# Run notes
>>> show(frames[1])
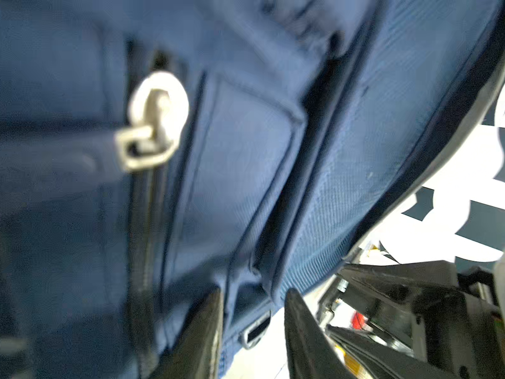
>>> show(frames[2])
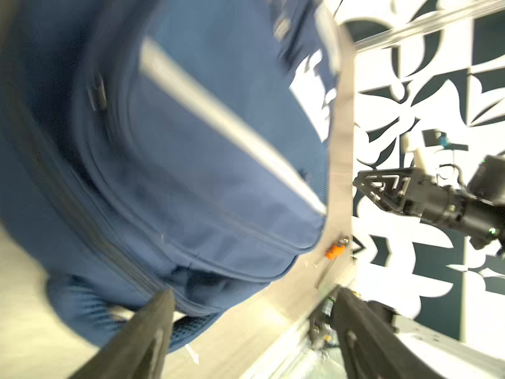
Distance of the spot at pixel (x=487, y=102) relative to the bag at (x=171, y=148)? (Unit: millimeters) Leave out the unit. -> 866
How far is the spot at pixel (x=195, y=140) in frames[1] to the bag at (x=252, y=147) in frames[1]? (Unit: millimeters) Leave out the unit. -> 19
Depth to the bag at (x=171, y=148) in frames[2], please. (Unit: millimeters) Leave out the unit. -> 121
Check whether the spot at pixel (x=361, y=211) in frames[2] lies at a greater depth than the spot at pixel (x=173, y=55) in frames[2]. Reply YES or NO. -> YES
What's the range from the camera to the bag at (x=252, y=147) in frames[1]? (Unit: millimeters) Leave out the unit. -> 68
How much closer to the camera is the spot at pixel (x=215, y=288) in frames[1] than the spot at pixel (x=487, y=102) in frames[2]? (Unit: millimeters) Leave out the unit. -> 496
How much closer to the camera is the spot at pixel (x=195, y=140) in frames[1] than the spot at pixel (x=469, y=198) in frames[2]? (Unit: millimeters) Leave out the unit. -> 268
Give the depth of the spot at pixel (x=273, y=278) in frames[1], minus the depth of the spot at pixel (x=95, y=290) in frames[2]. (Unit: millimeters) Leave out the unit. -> -31
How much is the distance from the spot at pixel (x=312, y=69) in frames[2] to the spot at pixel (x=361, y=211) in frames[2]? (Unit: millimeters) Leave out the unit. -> 657
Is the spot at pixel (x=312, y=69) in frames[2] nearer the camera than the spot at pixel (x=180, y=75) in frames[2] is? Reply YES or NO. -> NO
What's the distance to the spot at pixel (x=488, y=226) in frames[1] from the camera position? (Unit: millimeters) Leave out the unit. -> 520
